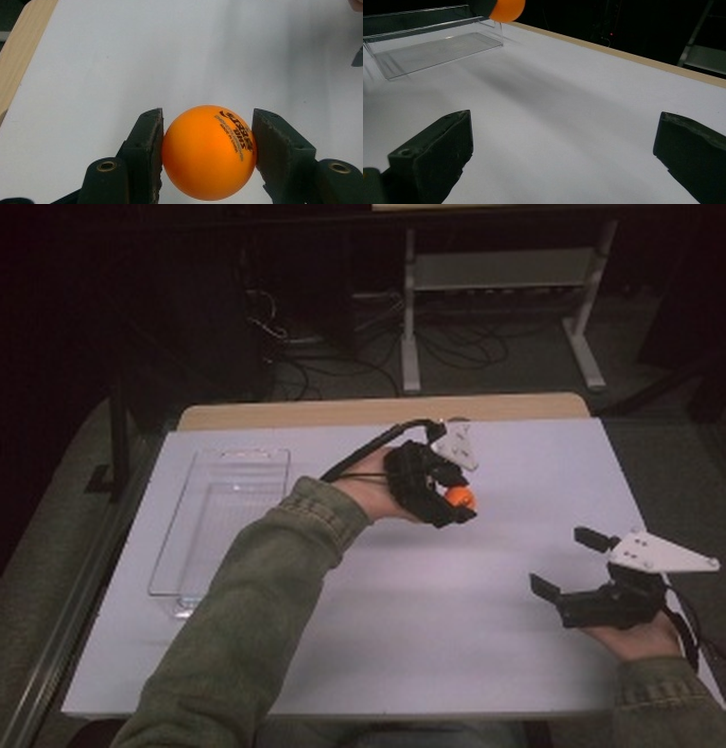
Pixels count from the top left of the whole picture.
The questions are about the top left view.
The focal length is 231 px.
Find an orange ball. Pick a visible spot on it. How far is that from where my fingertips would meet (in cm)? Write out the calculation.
Where the fingertips would meet: at (207, 127), depth: about 11.4 cm
Orange ball: at (207, 151), depth: about 7.5 cm
Ahead = object depth - fingertip depth = 7.5 - 11.4 = -3.9 cm
Right of the fingertips: about -0.3 cm
Down from the fingertips: about 0.5 cm
Straight-line distance = sqrt(ahead^2 + right^2 + down^2) = sqrt((-3.9)^2 + (-0.3)^2 + 0.5^2) = 3.9 cm
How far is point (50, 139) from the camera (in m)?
0.297
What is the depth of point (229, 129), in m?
0.079
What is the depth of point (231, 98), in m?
0.272
